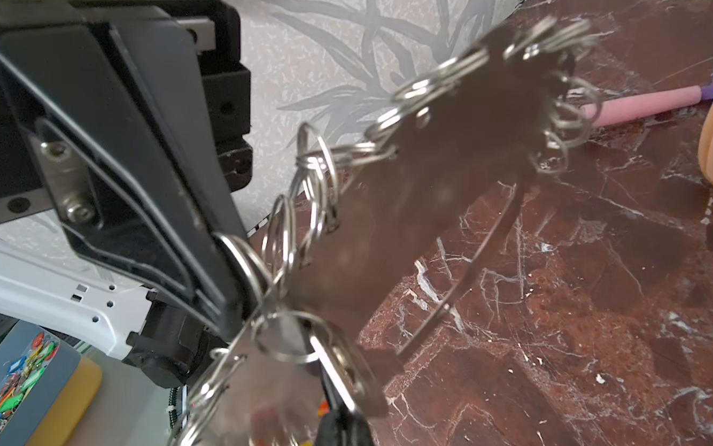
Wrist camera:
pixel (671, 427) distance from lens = 26.2 cm
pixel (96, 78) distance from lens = 8.3 cm
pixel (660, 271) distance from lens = 31.9 cm
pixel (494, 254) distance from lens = 39.5 cm
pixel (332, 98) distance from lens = 68.9 cm
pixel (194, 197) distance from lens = 8.2 cm
